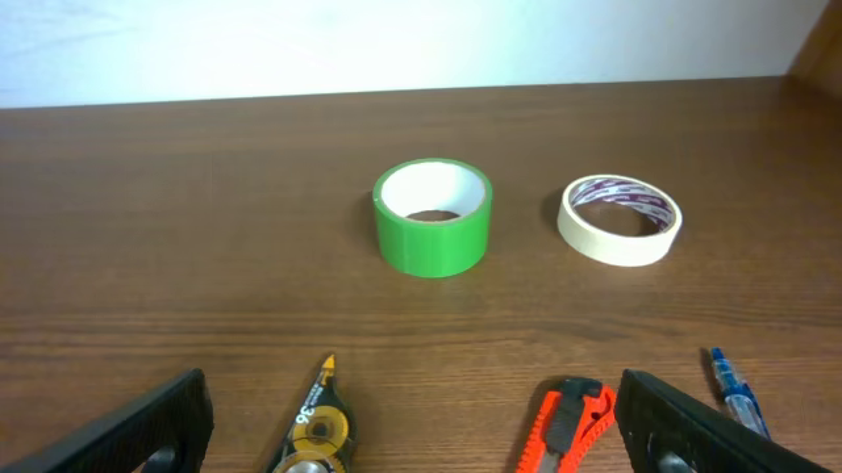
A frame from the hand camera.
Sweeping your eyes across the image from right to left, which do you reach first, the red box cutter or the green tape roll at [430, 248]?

the red box cutter

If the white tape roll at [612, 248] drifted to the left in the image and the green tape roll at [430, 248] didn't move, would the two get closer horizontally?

yes

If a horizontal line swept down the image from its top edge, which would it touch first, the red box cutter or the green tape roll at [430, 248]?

the green tape roll

